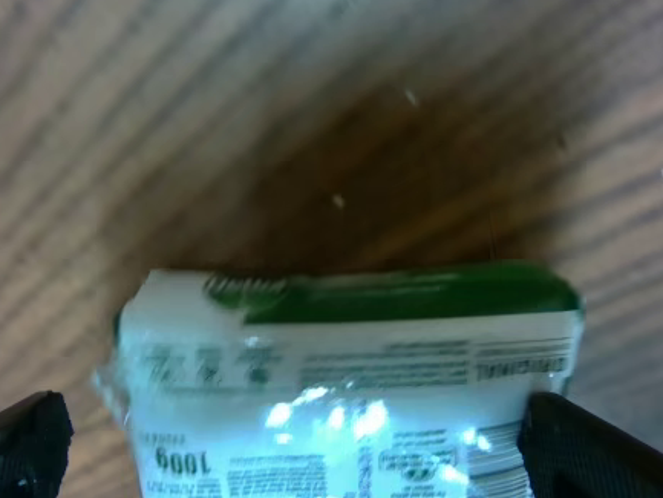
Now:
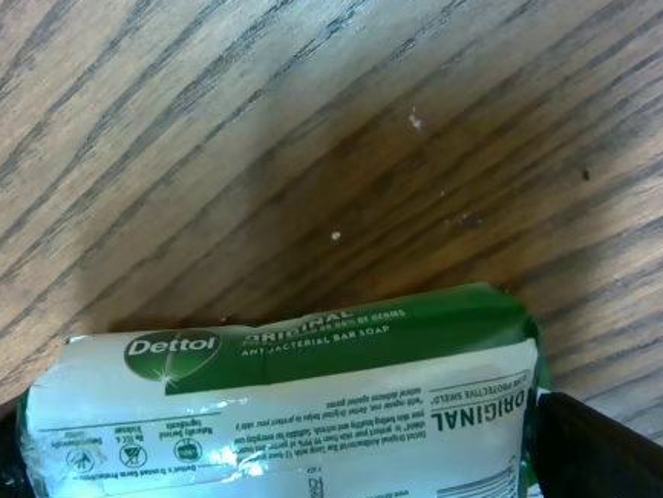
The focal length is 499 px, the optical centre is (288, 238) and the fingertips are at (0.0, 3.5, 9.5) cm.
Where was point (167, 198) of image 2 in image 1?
[183, 169]
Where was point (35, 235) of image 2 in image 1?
[61, 204]
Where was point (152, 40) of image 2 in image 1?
[169, 22]
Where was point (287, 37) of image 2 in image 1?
[293, 19]
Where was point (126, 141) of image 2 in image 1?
[144, 117]
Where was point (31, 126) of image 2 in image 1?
[55, 103]
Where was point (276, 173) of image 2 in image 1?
[283, 145]
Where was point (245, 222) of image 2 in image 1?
[255, 190]
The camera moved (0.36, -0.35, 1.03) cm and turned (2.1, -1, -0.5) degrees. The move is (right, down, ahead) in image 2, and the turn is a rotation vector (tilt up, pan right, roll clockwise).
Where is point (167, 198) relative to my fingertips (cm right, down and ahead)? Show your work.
In image 1: (183, 169)
Lens distortion: small
With the camera's turn undone = (183, 169) rotated by (-2.1, 1, 0.5) degrees = (193, 187)
Disparity in x = 193 - 167 = 26 px
Pixels from centre = 193 - 288 = -95 px
Depth = (focal length * move right - pixels from centre * move ahead) / disparity = (499 * 0.36 - (-95) * 1.03) / 26 = (179.64 - (-97.85)) / 26 = 277.49 / 26 = 10.7 cm
Right of the camera = (x - centre x) * depth / focal length = (167 - 288) * 10.7 / 499 = -2.6 cm
Down from the camera = (y - centre y) * depth / focal length = (198 - 238) * 10.7 / 499 = -0.9 cm
From the fingertips = (right, down, depth) - fingertips = (-2.6, -0.9, 10.7) - (0.0, 3.5, 9.5) = (-2.6, -4.4, 1.2) cm
If I closed now, would that point be between the fingertips? no
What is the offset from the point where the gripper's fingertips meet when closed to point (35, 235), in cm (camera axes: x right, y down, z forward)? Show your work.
In image 1: (61, 204)
Lens distortion: small
With the camera's turn undone = (61, 204) rotated by (-2.1, 1, 0.5) degrees = (72, 221)
Disparity in x = 72 - 35 = 37 px
Pixels from centre = 72 - 288 = -216 px
Depth = (focal length * move right - pixels from centre * move ahead) / disparity = (499 * 0.36 - (-216) * 1.03) / 37 = (179.64 - (-222.48)) / 37 = 402.12 / 37 = 10.9 cm
Right of the camera = (x - centre x) * depth / focal length = (35 - 288) * 10.9 / 499 = -5.5 cm
Down from the camera = (y - centre y) * depth / focal length = (235 - 238) * 10.9 / 499 = -0.1 cm
From the fingertips = (right, down, depth) - fingertips = (-5.5, -0.1, 10.9) - (0.0, 3.5, 9.5) = (-5.5, -3.6, 1.4) cm
If I closed now, would that point be between the fingertips? no
